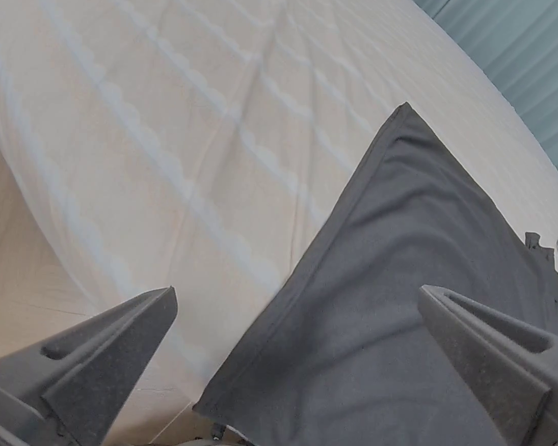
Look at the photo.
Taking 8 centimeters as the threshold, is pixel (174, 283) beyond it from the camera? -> yes
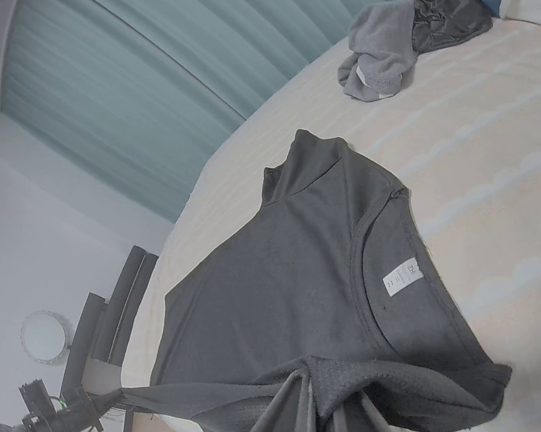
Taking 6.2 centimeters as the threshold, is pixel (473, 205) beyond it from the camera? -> yes
